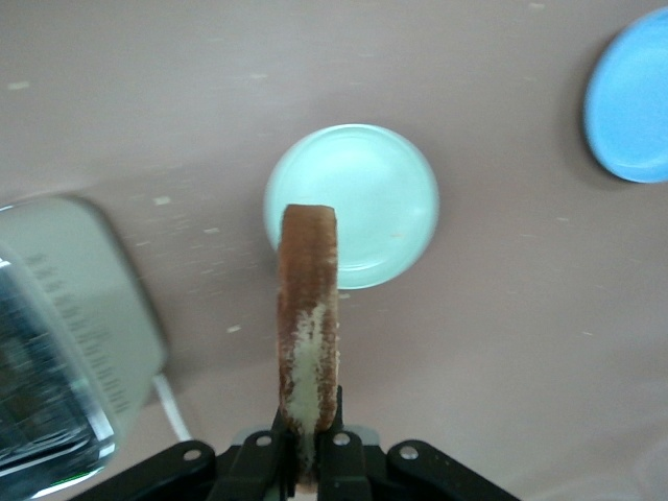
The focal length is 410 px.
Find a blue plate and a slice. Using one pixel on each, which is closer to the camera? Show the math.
Blue plate: at (630, 99), depth ≈ 47.7 cm
Slice: at (309, 340), depth ≈ 11.9 cm
Depths: 11.9 < 47.7
Closer: slice
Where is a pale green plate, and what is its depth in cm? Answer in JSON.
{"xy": [352, 204], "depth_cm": 49.5}
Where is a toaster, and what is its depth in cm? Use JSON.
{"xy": [74, 334], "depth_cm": 32.8}
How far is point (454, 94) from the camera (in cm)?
47.2
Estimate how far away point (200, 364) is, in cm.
54.4
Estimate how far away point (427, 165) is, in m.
0.48
